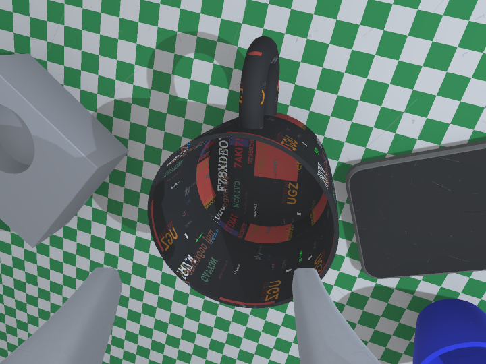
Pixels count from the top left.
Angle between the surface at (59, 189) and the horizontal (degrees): 0
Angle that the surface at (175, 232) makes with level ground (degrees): 88
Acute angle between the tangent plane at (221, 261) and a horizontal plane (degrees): 87
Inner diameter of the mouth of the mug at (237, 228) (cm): 7.7
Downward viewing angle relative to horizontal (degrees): 65
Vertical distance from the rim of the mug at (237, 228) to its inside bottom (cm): 6.6
